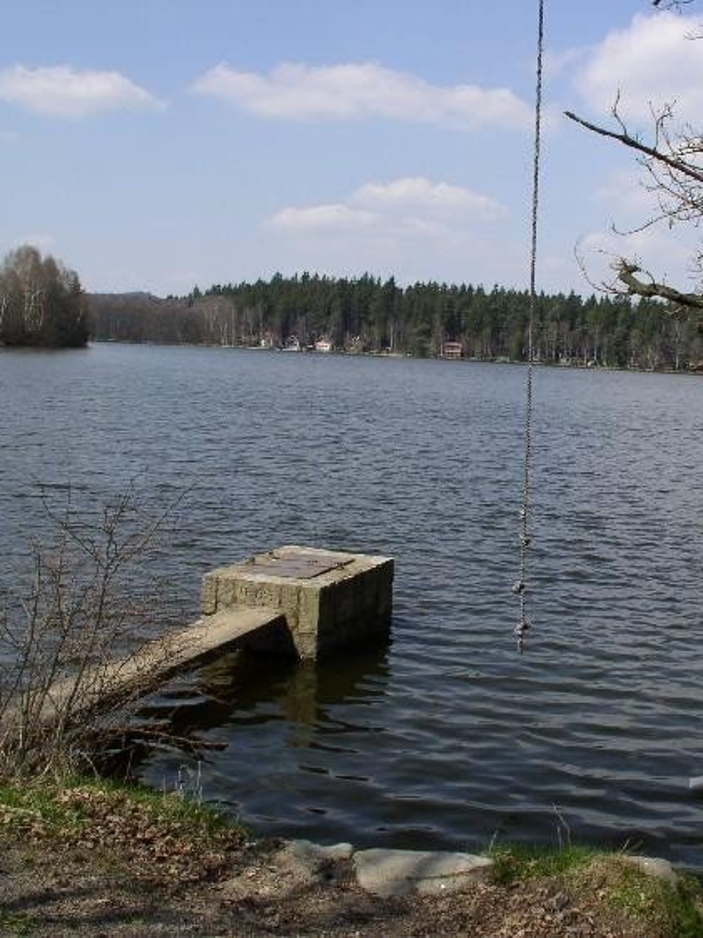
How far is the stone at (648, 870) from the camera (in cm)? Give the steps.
Edge pixels: (623, 857), (679, 877)
True span ≈ 33.7 cm
Span in pixels = √((679 − 623)² + (877 − 857)²) = 59 px
Focal length ≈ 1070 px
Depth = focal length × true span ÷ span in pixels = 1070 × 33.7 ÷ 59 = 611.2 cm
